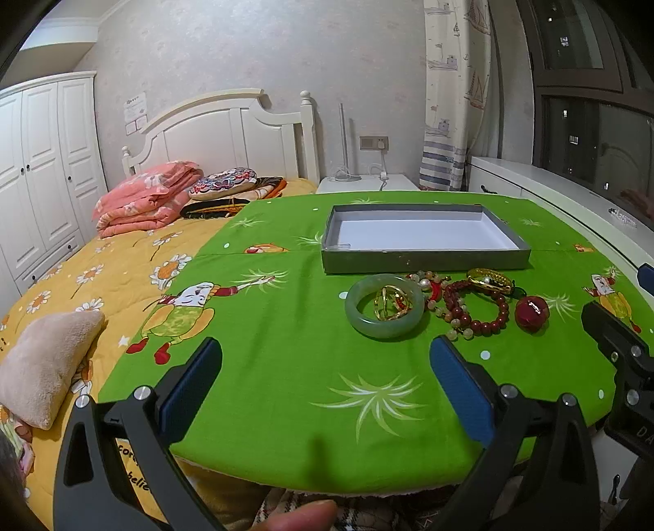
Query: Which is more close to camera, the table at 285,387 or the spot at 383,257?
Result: The table at 285,387
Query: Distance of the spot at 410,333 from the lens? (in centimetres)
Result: About 22.2 cm
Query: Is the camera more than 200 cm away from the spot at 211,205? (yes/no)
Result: No
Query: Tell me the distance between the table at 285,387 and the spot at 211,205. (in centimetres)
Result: About 113.8 cm
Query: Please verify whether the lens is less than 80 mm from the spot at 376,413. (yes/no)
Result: No
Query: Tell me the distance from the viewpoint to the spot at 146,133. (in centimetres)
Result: About 132.2 cm
